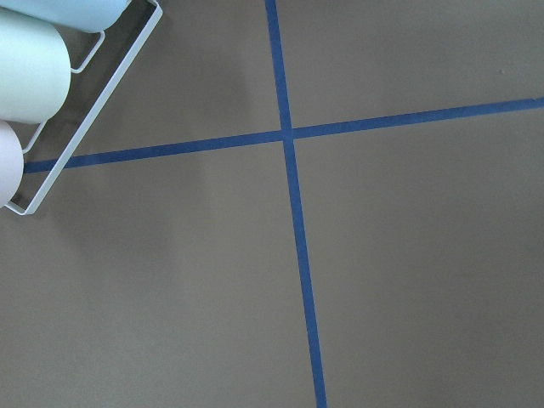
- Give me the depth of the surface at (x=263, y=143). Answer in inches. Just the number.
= 14.4
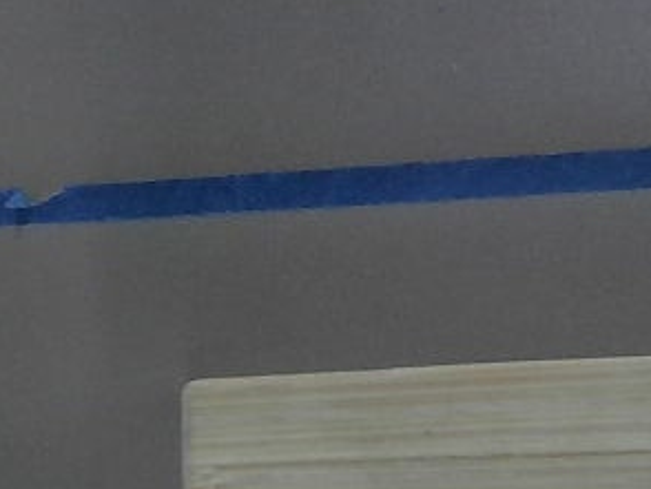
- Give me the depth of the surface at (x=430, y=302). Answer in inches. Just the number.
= 9.8
